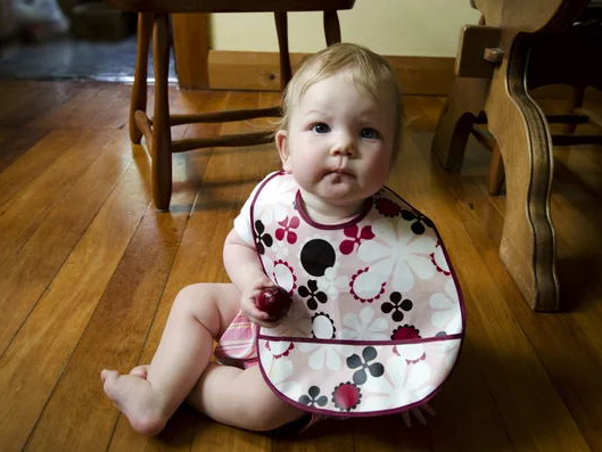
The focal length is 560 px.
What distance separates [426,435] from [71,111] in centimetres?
149

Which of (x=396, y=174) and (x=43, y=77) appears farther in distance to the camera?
(x=43, y=77)

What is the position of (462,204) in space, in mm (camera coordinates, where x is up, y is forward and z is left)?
(47, 1206, -352)

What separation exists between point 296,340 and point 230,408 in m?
0.11

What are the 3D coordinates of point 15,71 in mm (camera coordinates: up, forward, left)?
(574, 2087, 1059)

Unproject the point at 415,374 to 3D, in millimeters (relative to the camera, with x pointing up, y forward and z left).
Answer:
(-160, 602, -125)

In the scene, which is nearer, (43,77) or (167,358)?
(167,358)

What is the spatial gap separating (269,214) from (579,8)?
1.83 ft

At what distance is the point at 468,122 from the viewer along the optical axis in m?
1.30

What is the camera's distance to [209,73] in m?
1.94

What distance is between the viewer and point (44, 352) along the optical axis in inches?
29.8

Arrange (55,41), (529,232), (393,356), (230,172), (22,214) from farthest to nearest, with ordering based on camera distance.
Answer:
(55,41) > (230,172) > (22,214) > (529,232) > (393,356)

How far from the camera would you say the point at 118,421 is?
2.16ft

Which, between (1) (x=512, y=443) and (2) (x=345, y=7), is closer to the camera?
(1) (x=512, y=443)

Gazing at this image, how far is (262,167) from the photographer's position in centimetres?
136

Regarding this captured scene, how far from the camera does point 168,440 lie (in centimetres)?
64

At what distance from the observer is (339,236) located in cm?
63

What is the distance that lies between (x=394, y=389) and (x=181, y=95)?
1.53m

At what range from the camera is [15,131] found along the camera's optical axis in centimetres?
153

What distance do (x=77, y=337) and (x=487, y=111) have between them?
837 millimetres

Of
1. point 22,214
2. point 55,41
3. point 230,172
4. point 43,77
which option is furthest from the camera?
point 55,41

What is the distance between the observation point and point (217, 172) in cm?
133

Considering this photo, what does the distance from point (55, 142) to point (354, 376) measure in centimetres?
117
